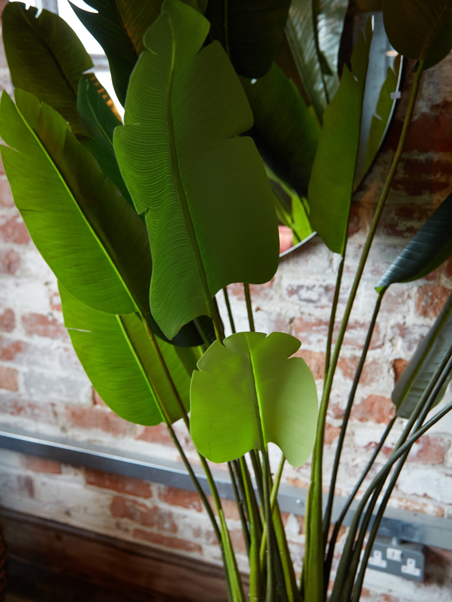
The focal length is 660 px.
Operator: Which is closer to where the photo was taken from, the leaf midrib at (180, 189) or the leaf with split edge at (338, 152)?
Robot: The leaf midrib, it seems.
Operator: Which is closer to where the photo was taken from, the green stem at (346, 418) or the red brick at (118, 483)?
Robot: The green stem, it seems.
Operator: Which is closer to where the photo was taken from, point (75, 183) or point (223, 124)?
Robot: Point (223, 124), it seems.
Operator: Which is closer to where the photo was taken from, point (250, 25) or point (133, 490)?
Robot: Point (250, 25), it seems.
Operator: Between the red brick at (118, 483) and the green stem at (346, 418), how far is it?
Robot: It's about 102.5 cm.
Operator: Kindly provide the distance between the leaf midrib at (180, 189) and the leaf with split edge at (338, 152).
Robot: Around 33.3 cm, point to point.
